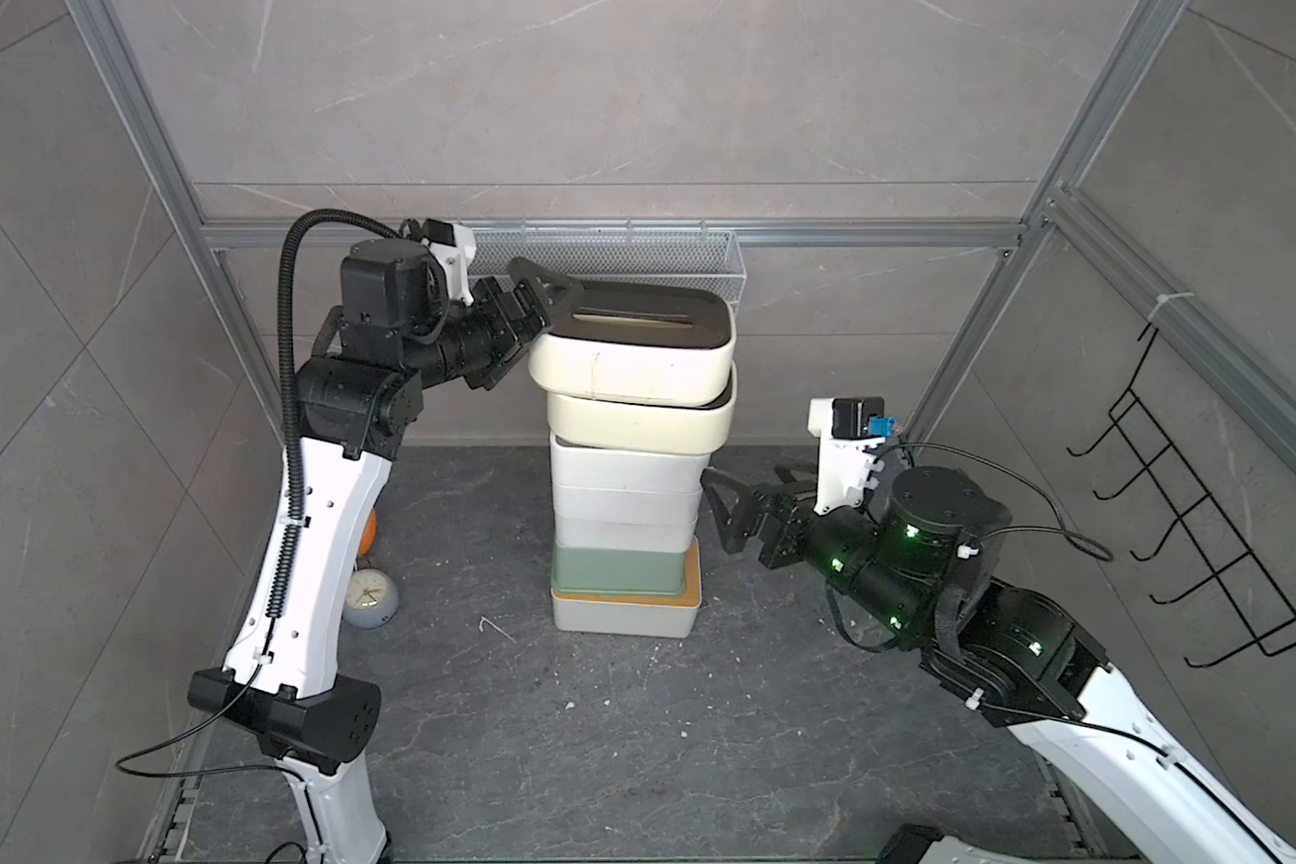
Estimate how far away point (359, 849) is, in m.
0.622
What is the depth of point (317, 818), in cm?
57.4
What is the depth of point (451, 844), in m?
0.799
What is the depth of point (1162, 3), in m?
0.723
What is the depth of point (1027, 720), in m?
0.416
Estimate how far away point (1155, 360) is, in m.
0.757
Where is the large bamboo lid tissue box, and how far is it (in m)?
(637, 615), 0.962 m
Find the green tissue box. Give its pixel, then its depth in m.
(575, 569), 0.902 m
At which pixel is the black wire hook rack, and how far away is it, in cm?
(1273, 629), 59.9 cm
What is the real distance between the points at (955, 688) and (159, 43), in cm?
105.5
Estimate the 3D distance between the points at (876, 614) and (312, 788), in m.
0.476
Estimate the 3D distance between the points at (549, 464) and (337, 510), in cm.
32.3
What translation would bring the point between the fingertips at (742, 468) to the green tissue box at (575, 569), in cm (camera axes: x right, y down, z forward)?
-15.6, 12.7, 29.7
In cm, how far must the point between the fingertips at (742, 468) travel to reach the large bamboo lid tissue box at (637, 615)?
41.5
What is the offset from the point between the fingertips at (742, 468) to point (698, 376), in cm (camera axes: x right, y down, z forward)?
-3.9, -8.9, 1.2
